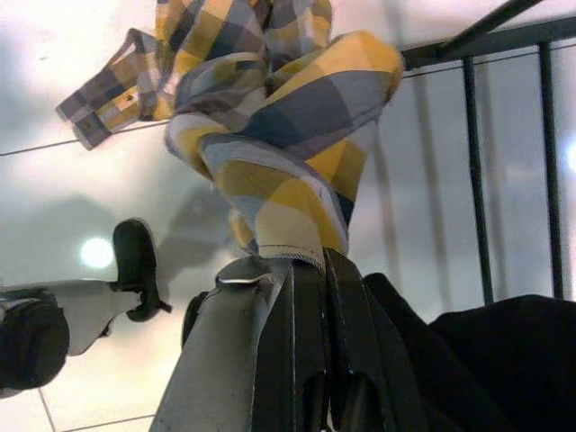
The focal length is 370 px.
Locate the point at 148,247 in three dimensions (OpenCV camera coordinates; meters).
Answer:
(-0.254, 0.068, 0.657)

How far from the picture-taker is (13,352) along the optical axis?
317 mm

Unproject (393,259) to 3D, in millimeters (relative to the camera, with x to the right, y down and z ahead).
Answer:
(203, 94, 693)

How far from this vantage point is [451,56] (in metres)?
0.507

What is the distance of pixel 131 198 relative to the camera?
0.651 m

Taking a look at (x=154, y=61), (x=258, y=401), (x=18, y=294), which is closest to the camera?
(x=258, y=401)

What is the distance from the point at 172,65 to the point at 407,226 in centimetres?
48.8

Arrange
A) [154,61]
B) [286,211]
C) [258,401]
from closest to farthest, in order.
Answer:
[258,401] < [286,211] < [154,61]

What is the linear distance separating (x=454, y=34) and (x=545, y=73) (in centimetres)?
15.9

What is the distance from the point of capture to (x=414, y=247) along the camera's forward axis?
0.690 meters

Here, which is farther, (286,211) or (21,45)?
(21,45)

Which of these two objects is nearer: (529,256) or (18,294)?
(18,294)

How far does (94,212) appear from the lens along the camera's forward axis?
65.5cm

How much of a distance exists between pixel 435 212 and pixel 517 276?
0.208 meters

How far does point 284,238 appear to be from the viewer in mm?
101

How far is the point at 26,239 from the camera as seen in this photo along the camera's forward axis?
663 mm

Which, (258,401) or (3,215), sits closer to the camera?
(258,401)

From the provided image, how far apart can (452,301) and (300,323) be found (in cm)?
72.8

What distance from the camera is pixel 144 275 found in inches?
25.41

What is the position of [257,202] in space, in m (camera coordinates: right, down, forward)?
(-0.010, -0.003, 0.119)

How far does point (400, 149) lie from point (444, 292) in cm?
29.5

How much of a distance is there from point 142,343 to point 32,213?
31.4 centimetres

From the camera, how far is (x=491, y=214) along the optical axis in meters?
0.672
